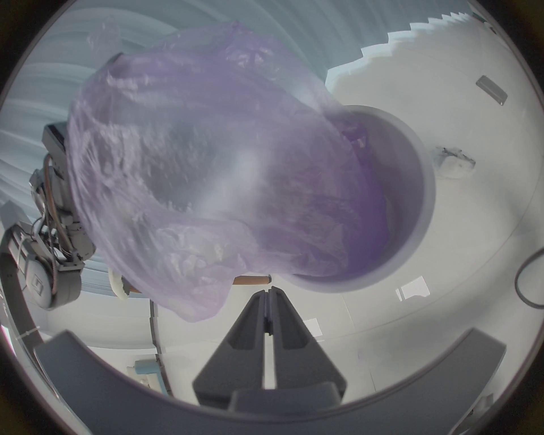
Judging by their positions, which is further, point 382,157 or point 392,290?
point 392,290

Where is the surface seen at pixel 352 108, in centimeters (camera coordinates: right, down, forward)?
(10.0, -13.6, 14.0)

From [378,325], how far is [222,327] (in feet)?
2.135

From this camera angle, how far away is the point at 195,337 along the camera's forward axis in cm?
73.4

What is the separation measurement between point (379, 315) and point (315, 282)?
262mm

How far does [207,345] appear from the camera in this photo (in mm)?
626

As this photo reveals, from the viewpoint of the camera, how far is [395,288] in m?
0.233

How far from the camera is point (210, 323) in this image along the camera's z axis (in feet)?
2.130

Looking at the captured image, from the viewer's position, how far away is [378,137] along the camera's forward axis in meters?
0.146

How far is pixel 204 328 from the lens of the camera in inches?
26.71

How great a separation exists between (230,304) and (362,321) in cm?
52.4

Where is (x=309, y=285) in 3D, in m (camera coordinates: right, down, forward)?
(0.038, 0.069, 0.138)

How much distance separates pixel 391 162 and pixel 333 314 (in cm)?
35.1

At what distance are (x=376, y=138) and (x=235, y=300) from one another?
2.211ft

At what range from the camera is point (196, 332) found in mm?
734

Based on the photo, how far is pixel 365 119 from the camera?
138mm

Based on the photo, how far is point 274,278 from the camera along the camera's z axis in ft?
1.560

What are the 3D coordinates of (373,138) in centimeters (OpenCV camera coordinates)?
(13.6, -10.7, 15.6)

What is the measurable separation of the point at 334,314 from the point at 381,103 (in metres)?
0.630
